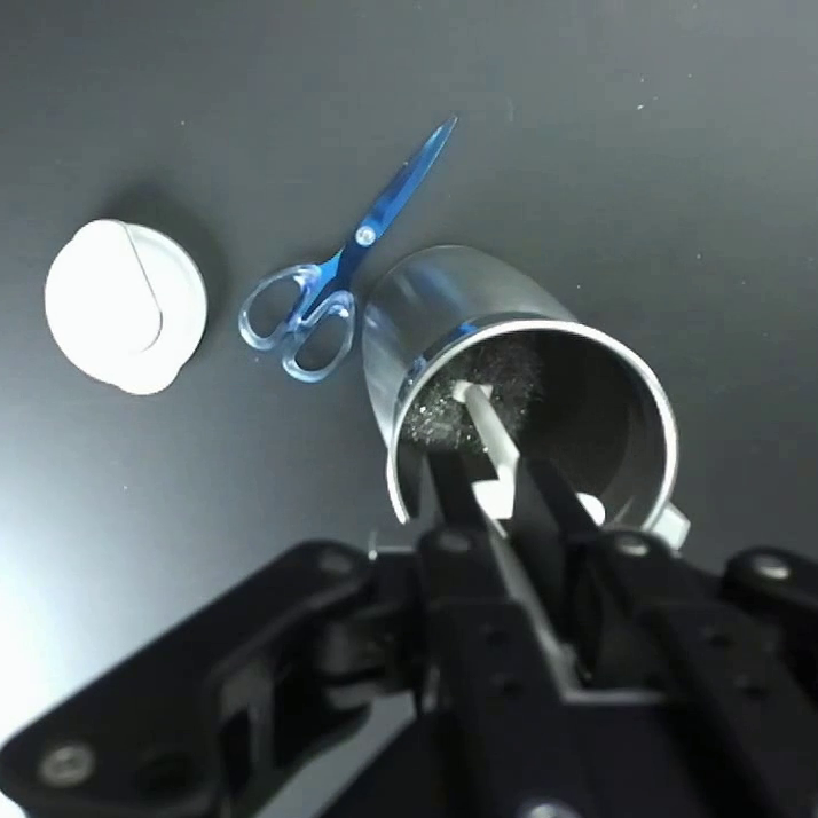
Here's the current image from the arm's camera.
Width of the round white lid greater than 19 centimeters? Yes or no?
Answer: no
